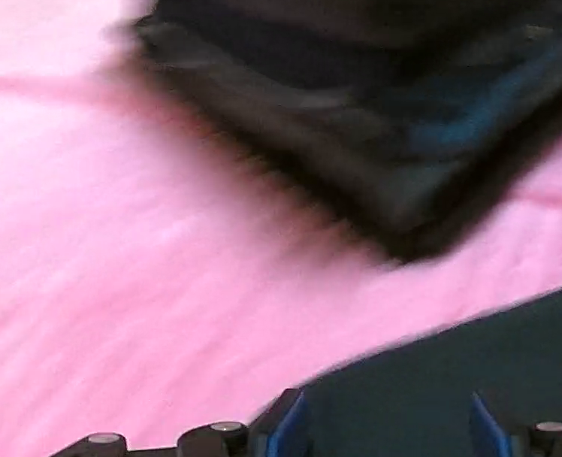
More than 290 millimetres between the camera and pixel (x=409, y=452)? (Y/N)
N
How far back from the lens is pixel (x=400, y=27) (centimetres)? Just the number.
22.4
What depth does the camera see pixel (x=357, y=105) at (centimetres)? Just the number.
24.1
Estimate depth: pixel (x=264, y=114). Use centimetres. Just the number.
27.9
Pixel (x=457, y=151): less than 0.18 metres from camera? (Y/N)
N
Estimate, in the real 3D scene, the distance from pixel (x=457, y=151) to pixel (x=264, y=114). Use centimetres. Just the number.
10.0
